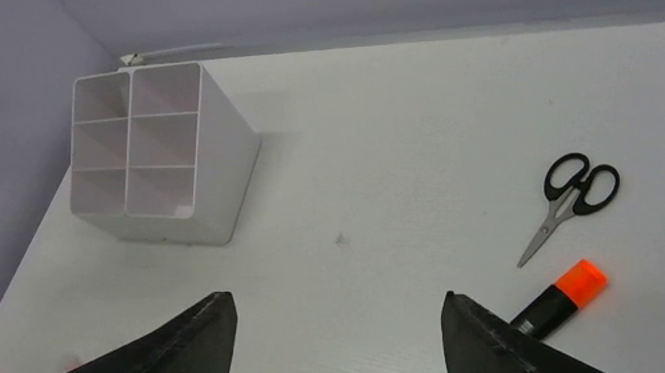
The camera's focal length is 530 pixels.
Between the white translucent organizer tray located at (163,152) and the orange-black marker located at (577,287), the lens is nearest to the orange-black marker.
